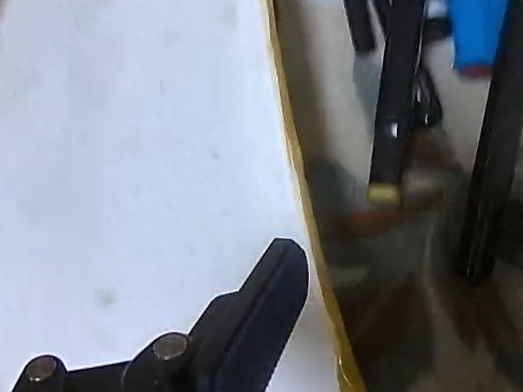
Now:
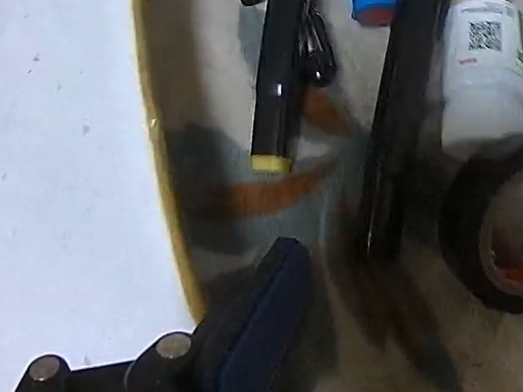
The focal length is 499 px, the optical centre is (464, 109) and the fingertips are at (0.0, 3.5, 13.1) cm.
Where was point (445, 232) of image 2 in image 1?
out of view
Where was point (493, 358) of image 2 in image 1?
out of view
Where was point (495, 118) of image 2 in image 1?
out of view
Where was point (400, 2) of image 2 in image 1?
[498, 58]
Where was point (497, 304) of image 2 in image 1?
out of view
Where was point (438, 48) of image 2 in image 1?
out of view
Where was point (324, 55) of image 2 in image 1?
[431, 102]
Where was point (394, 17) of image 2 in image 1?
[493, 71]
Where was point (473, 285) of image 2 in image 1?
out of view
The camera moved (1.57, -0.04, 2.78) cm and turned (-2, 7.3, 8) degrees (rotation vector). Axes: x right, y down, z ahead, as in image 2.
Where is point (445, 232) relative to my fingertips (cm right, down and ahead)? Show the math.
In image 1: out of view, so can't triangulate
Depth ≈ 16.3 cm
Right of the camera = (x - centre x) × depth / focal length = (445 - 464) × 16.3 / 499 = -0.6 cm
Down from the camera = (y - centre y) × depth / focal length = (232 - 109) × 16.3 / 499 = 4.0 cm
From the fingertips = (right, down, depth) - fingertips = (-0.6, 4.0, 16.3) - (0.0, 3.5, 13.1) = (-0.6, 0.5, 3.2) cm
Between the fingers? no
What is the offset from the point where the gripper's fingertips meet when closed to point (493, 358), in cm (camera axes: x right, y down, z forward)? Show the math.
In image 1: out of view, so can't triangulate
Depth ≈ 15.8 cm
Right of the camera ≈ 1.0 cm
Down from the camera ≈ 8.7 cm
From the fingertips = (right, down, depth) - fingertips = (1.0, 8.7, 15.8) - (0.0, 3.5, 13.1) = (1.0, 5.2, 2.7) cm
Between the fingers? no
